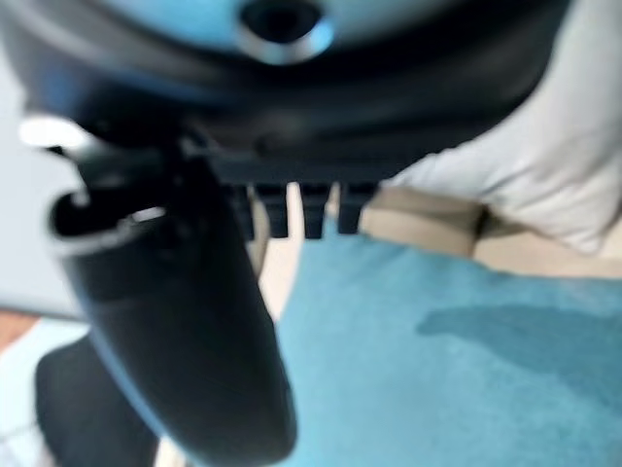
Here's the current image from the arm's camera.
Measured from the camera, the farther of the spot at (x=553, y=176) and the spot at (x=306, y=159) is the spot at (x=553, y=176).
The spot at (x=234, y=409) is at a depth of 83 millimetres.
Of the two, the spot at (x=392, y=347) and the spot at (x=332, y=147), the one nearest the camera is the spot at (x=332, y=147).
